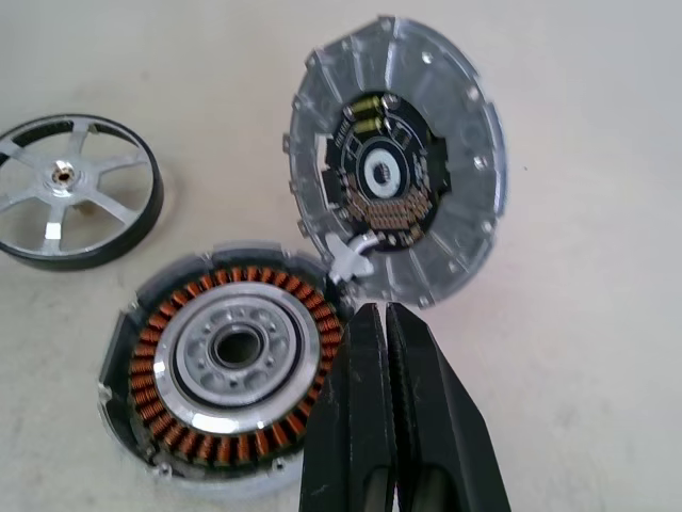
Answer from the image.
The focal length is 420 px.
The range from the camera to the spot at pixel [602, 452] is 15.2 cm.
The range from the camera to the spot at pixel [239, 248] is 17.7 cm.
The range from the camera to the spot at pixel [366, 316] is 8.8 cm.
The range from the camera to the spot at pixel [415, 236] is 13.5 cm.
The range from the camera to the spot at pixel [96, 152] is 24.3 cm.
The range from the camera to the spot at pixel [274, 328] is 15.7 cm.
